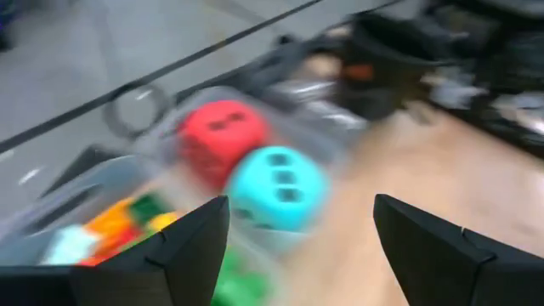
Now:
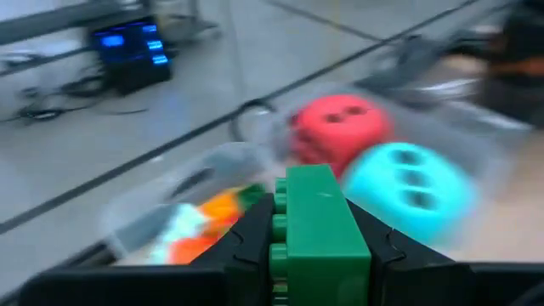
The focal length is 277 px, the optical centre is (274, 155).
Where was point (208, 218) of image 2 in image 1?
[98, 235]
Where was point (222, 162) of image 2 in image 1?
[108, 178]
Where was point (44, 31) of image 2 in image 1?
out of view
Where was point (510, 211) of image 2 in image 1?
[353, 186]
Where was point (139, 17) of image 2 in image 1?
out of view
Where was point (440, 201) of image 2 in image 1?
[305, 194]
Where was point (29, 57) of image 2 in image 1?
out of view
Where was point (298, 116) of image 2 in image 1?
[185, 123]
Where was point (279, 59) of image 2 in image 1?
[157, 34]
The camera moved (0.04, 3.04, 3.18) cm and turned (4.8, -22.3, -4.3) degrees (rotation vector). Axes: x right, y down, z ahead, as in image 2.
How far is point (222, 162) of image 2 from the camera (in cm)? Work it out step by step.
In image 1: (108, 178)
Lens distortion: small
With the camera's turn undone = (108, 178) rotated by (-4.8, 22.3, 4.3) degrees = (229, 190)
Disparity in y = 190 - 162 = 28 px
Pixels from centre = 190 - 155 = 35 px
Depth = (focal length × move down - pixels from centre × move ahead) / disparity = (277 × 3.04 - 35 × 3.18) / 28 = (842.08 - 111.3) / 28 = 730.78 / 28 = 26.1 cm
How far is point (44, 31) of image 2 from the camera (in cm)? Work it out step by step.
In image 1: out of view, so can't triangulate
Estimated depth ≈ 171.2 cm
